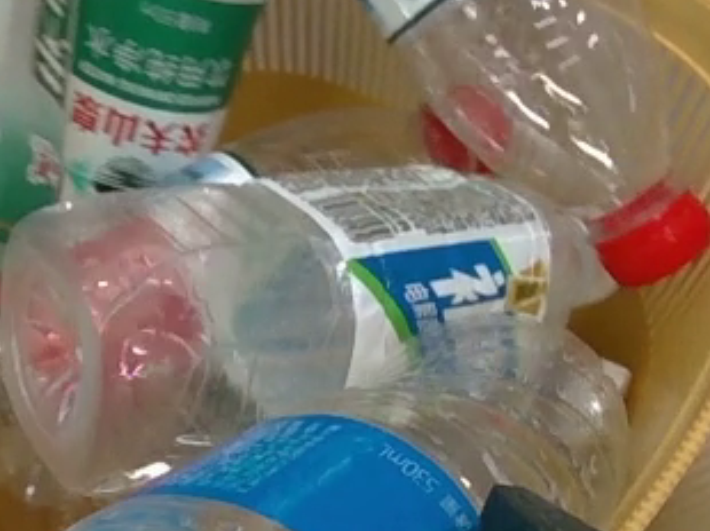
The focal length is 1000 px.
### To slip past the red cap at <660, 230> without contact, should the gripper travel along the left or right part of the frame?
Left.

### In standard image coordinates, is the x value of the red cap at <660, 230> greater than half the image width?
Yes.

